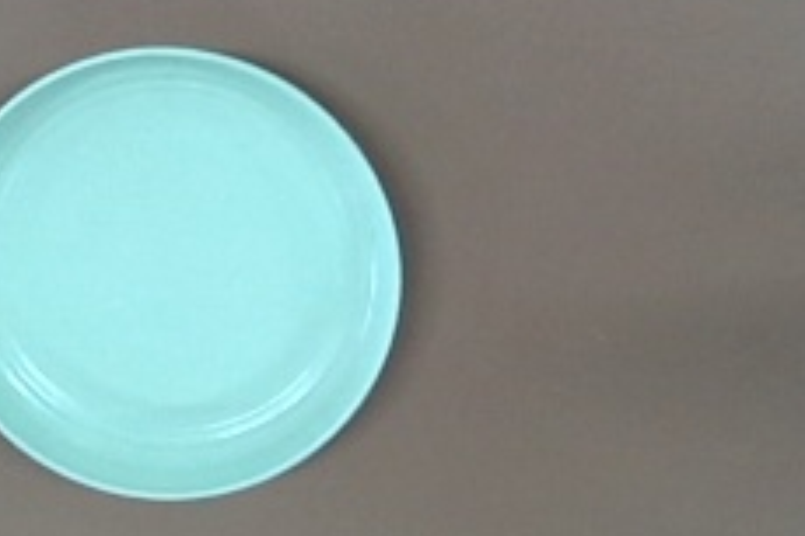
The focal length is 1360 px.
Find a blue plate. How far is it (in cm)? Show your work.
Location: (162, 264)
Opposite edges: (166, 50), (166, 499)
Span in the image = 499 - 50 = 449 px
True span ≈ 19.8 cm
Depth = focal length × true span / span in the image = 1360 × 19.8 / 449 = 60.0 cm
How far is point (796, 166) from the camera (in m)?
0.586
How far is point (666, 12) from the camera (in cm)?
57.4
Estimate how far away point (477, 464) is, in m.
0.613
